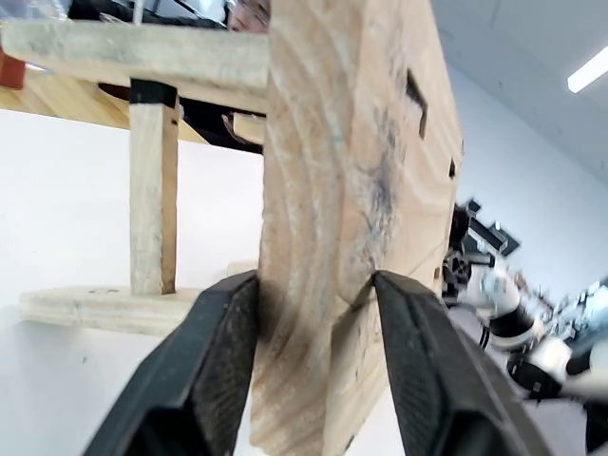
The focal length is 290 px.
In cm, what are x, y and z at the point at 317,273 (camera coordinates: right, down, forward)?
(0.2, 0.6, 8.1)

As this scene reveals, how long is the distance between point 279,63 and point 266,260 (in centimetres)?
5.5

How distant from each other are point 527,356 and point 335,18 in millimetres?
468

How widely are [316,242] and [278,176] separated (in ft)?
0.072

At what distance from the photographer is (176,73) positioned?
0.103 meters

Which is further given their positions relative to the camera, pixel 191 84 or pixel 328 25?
pixel 191 84

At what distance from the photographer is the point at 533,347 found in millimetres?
391

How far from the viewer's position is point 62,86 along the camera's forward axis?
50.6 cm

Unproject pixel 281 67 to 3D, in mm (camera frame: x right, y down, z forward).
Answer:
(-8, -49, 78)

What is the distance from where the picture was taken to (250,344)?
8.3 cm

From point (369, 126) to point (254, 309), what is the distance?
63 mm

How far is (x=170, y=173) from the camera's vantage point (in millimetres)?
126

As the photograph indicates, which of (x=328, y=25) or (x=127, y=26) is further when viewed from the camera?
(x=127, y=26)

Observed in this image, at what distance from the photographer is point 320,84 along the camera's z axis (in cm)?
7.5

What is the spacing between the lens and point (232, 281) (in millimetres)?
83

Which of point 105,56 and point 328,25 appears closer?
point 328,25

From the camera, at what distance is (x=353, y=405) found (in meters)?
0.111

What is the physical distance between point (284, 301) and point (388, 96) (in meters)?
0.073

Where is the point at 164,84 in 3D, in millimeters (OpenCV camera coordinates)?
(-58, -65, 113)

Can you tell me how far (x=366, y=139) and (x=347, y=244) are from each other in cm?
3.1

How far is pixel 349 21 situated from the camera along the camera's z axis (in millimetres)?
72
